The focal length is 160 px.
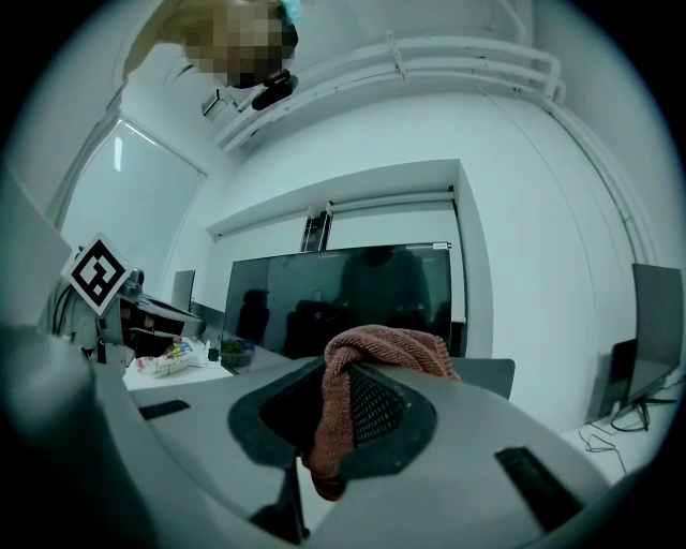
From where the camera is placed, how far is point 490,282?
1.291 feet

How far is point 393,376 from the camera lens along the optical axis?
7.5 cm

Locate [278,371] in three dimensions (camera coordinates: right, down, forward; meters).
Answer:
(-0.035, 0.054, 0.080)

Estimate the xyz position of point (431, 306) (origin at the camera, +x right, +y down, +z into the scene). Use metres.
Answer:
(0.139, 0.047, 0.228)

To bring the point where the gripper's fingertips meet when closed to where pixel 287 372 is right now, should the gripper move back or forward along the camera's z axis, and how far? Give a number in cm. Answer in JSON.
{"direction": "back", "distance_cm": 2.6}

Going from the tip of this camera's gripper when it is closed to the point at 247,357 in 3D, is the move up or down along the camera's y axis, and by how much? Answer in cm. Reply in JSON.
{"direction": "down", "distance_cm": 16.9}

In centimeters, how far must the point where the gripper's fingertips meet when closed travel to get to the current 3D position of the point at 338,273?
21.0

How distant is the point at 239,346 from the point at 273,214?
1.014m

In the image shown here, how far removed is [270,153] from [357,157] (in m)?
1.158

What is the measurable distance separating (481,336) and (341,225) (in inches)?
33.53

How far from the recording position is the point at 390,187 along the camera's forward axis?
0.782m

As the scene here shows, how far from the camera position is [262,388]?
60 mm

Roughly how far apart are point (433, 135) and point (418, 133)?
87 mm

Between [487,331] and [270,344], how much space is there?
62.2 centimetres

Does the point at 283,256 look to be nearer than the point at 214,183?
Yes

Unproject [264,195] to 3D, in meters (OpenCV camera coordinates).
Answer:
(-0.553, -0.577, 1.035)

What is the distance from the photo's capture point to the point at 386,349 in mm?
92

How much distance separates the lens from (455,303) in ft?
1.942

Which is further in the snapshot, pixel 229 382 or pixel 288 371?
pixel 288 371

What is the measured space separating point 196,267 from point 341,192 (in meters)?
1.615

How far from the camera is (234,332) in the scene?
0.424 m

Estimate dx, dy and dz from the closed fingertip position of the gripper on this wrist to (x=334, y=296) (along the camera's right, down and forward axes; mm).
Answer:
(-4, -14, 194)

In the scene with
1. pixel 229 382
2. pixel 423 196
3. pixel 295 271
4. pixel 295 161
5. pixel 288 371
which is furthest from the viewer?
pixel 295 161

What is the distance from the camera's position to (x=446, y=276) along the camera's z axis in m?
0.228

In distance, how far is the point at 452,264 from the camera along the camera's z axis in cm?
63.7

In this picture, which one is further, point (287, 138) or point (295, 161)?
point (287, 138)

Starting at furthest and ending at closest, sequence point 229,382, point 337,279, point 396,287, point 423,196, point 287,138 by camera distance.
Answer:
point 287,138 > point 423,196 > point 337,279 > point 396,287 > point 229,382
